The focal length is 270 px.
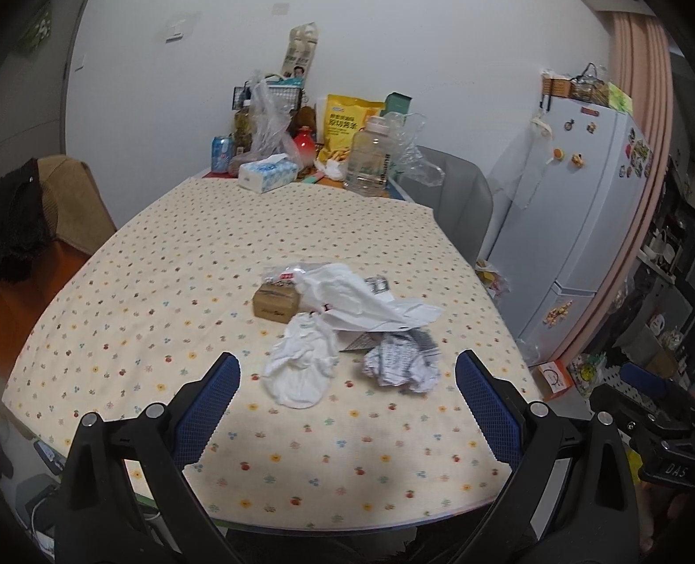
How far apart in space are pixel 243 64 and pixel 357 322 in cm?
116.8

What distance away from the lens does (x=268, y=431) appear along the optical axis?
0.19 m

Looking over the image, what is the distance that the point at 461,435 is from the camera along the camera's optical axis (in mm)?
214

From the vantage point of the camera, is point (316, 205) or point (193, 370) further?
point (316, 205)

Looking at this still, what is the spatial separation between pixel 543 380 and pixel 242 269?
5.031 ft

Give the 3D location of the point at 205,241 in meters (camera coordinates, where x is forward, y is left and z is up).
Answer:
(0.394, 0.231, 0.066)

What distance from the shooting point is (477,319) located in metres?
0.37

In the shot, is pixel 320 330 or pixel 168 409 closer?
pixel 168 409

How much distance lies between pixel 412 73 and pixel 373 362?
1.18 m

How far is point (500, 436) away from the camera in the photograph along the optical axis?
0.07 meters

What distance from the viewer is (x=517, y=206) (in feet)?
3.89

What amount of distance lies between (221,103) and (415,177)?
34.15 inches

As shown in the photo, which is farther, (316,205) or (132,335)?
(316,205)

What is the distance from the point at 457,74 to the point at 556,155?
58.6 cm

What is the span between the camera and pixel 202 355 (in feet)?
0.76

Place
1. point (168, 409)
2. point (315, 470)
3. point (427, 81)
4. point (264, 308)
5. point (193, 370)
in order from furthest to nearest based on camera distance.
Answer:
point (427, 81), point (264, 308), point (193, 370), point (315, 470), point (168, 409)

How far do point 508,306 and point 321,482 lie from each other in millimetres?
1390

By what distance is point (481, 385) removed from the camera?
0.279 feet

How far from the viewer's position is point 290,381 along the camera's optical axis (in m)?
0.22

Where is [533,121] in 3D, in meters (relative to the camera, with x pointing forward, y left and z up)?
(0.921, -0.924, 0.790)

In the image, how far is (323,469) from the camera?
0.571 ft

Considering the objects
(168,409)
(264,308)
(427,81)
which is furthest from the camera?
(427,81)

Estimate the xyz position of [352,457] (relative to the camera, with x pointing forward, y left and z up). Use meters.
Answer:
(0.186, -0.004, -0.143)
